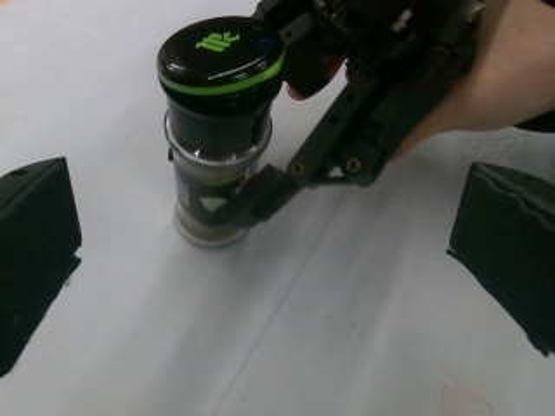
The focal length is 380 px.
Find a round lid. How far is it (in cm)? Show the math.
Position in the image: (221, 56)
Opposite edges: (158, 56), (281, 56)
Apparent size = 281 − 158 = 123 px
Real size ≈ 3.8 cm
Depth = focal length × real size / apparent size = 380 × 3.8 / 123 = 11.7 cm
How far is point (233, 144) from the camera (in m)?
0.133
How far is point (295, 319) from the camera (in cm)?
18.8
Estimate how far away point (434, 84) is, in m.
0.133
